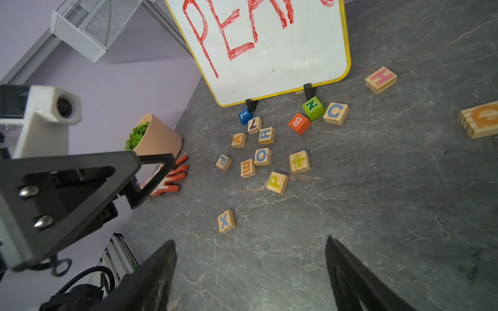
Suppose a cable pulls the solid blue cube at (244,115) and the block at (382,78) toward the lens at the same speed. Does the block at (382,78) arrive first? Yes
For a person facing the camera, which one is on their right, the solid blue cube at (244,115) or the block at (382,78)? The solid blue cube
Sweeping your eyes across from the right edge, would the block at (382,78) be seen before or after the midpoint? Before
